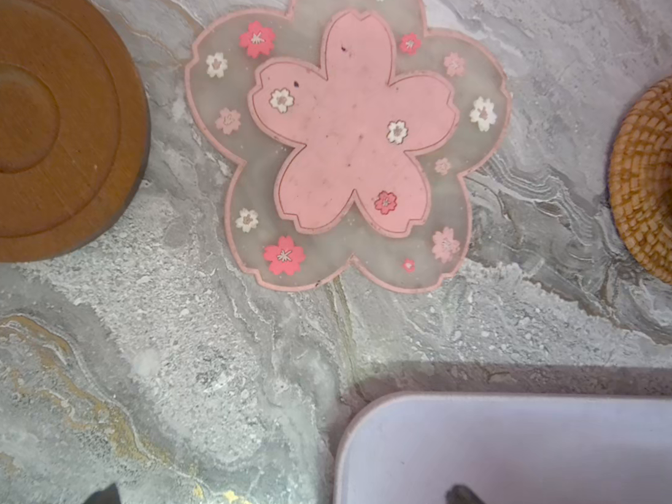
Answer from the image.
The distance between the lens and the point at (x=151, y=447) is 17.4 cm.
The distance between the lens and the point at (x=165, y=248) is 17.7 cm.
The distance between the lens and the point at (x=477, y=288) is 21.9 cm.
